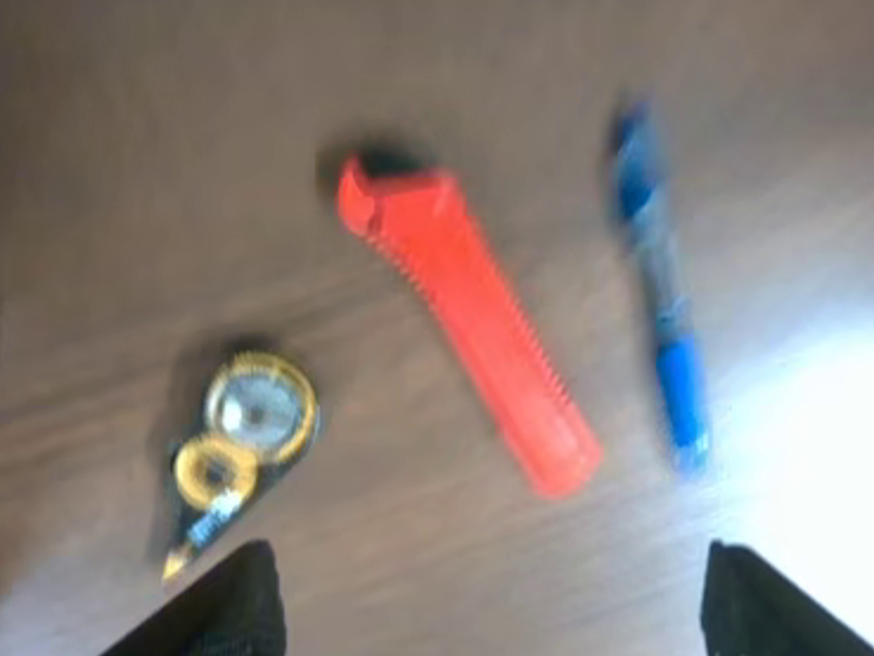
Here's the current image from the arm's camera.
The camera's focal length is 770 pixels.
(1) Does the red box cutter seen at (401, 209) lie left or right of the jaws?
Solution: Going by the photo, left.
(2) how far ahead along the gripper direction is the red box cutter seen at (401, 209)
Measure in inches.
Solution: 7 in ahead.
